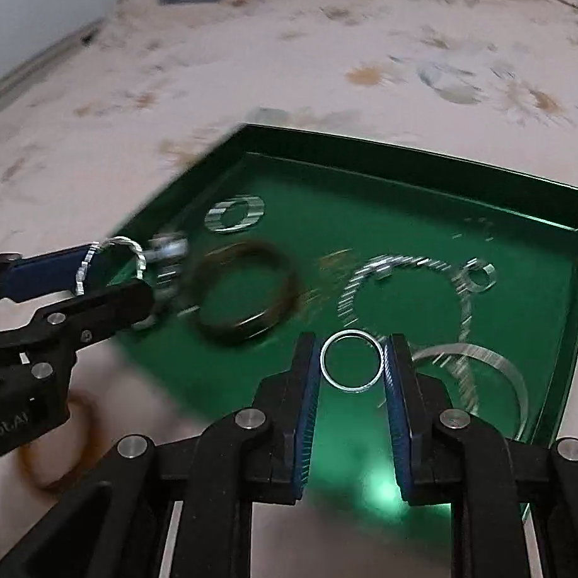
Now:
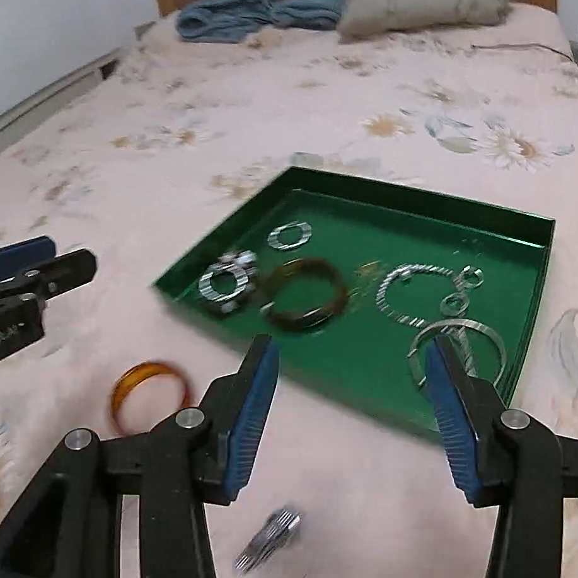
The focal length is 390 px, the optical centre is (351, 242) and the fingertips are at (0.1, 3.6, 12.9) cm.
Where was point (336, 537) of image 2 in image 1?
out of view
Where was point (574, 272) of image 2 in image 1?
out of view
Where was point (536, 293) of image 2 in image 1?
[574, 301]
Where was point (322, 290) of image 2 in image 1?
[263, 288]
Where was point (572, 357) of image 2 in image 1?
out of view
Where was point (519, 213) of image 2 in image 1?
[545, 182]
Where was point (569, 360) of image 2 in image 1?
out of view
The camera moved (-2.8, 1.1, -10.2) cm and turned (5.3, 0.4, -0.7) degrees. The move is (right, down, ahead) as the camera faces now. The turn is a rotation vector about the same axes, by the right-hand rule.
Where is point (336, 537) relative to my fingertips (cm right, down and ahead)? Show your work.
In image 1: out of view, so can't triangulate
Depth by eye ~ 17.8 cm
Right of the camera ~ -0.9 cm
Down from the camera ~ 17.1 cm
Offset = (right, down, depth) - fingertips = (-0.9, 17.1, 17.8) - (0.1, 3.6, 12.9) = (-1.0, 13.5, 4.9) cm
Is that point where the fingertips would close? no
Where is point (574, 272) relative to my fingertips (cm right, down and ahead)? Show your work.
In image 1: out of view, so can't triangulate
Depth by eye ~ 30.5 cm
Right of the camera ~ 19.8 cm
Down from the camera ~ 2.7 cm
Offset = (right, down, depth) - fingertips = (19.8, 2.7, 30.5) - (0.1, 3.6, 12.9) = (19.7, -0.9, 17.6) cm
Is that point where the fingertips would close? no
